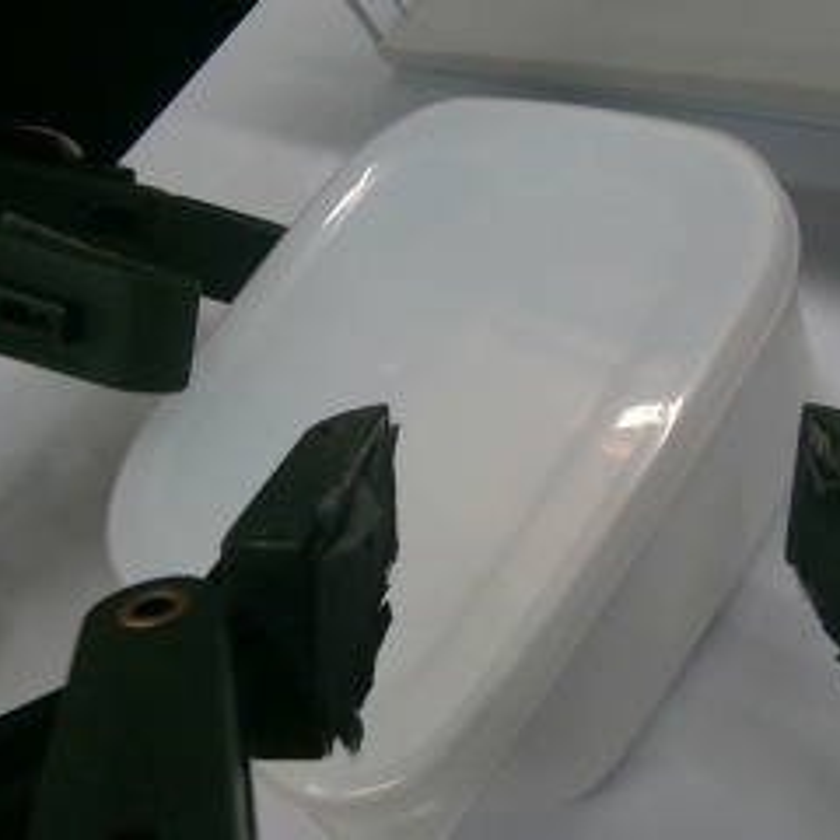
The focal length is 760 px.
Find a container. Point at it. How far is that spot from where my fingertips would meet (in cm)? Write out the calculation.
Where the fingertips would meet: at (591, 463), depth ≈ 11.2 cm
Container: at (526, 334), depth ≈ 12.7 cm
Ahead = object depth − fingertip depth = 12.7 − 11.2 = 1.5 cm
Right of the fingertips ≈ -0.9 cm
Down from the fingertips ≈ -2.1 cm
Straight-line distance = √(ahead² + right² + down²) = √(1.5² + (-0.9)² + (-2.1)²) = 2.7 cm
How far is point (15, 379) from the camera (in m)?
0.35
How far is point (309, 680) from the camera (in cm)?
7.1
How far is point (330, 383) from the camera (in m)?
0.14
